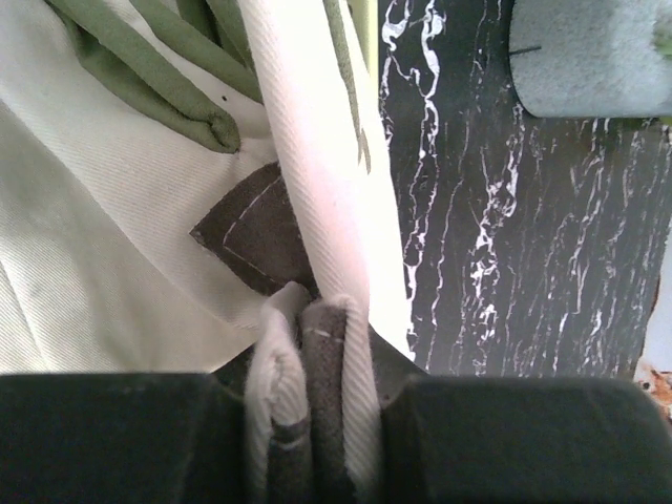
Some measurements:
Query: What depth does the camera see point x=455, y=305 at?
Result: roughly 39.5cm
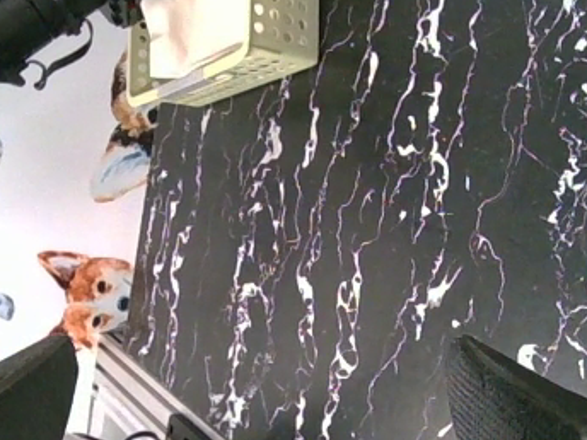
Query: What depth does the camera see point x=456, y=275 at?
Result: roughly 45.7cm
